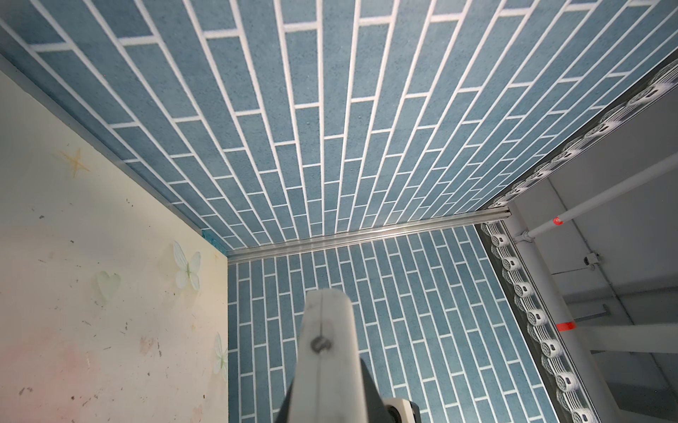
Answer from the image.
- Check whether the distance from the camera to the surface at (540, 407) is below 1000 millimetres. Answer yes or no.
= yes
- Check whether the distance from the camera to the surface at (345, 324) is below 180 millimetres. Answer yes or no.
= yes
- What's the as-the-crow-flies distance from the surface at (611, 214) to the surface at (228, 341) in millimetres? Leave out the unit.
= 3181
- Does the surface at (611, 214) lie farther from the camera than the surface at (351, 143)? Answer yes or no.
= yes
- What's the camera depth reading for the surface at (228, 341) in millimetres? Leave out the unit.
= 689
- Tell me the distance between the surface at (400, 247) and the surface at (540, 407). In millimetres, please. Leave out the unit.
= 528
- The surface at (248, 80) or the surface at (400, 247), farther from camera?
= surface at (400, 247)
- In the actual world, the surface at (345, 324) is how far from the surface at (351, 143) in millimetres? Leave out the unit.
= 387
